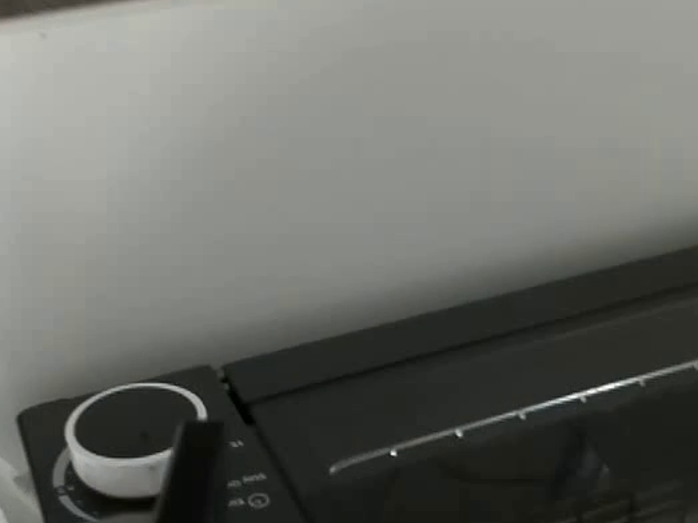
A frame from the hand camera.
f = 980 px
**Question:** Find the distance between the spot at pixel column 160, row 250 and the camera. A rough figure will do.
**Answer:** about 14 in

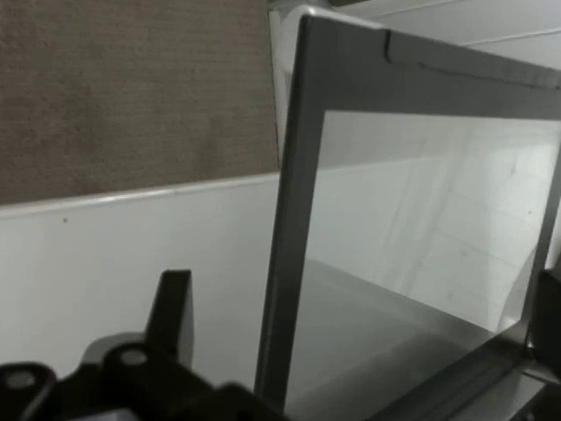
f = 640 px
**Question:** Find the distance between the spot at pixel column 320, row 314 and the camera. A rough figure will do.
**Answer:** about 8 in

